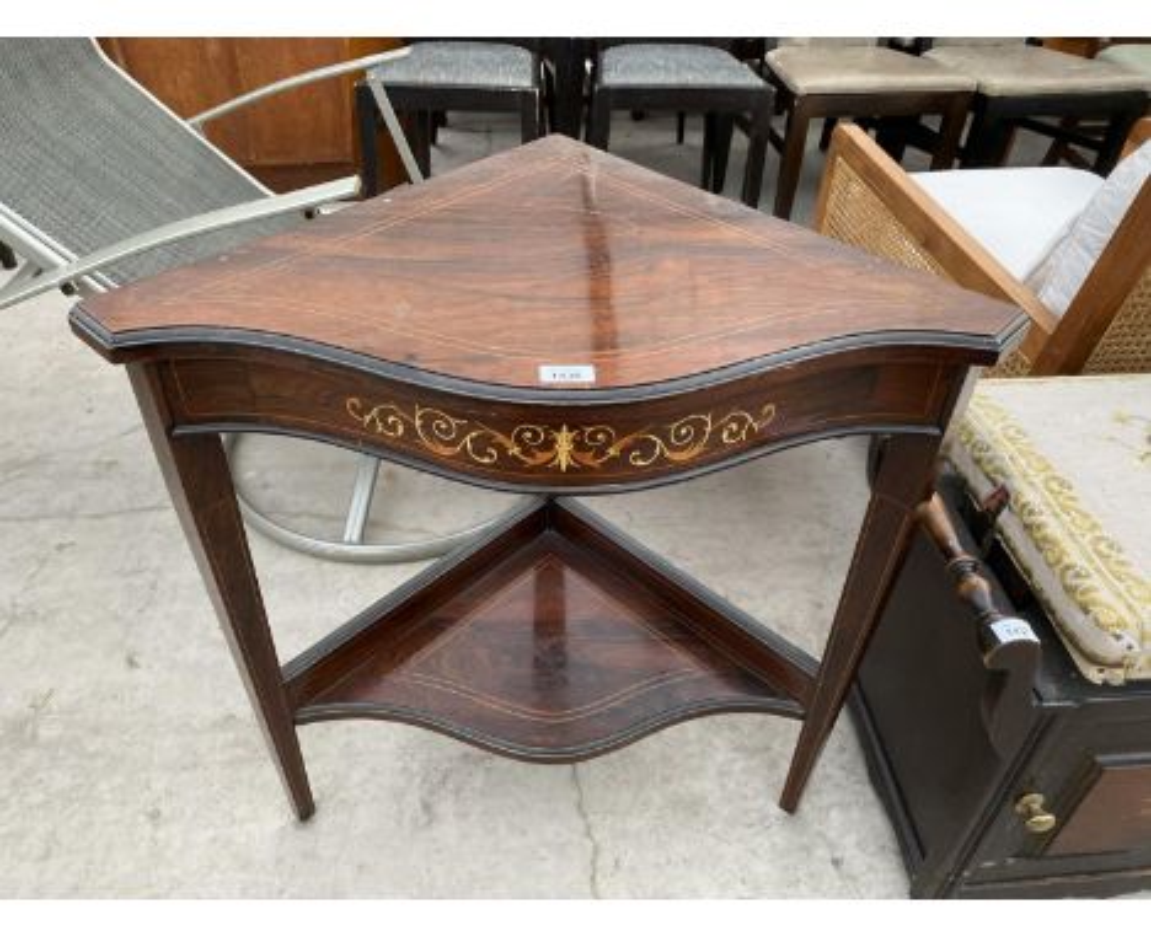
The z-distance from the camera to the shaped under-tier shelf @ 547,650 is 4 feet.
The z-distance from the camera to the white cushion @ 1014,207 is 6 feet.
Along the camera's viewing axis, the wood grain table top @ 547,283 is 3 feet out.
